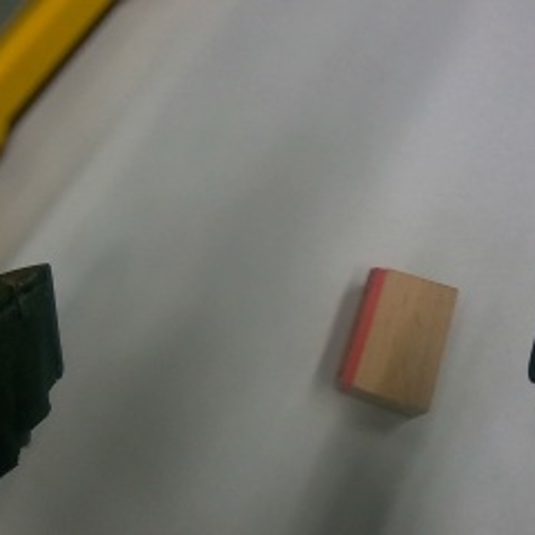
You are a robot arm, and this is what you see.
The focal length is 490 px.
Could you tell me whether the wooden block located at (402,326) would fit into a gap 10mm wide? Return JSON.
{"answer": false}

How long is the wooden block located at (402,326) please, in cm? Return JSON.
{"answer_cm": 3.6}

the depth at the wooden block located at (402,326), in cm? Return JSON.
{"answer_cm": 13.0}

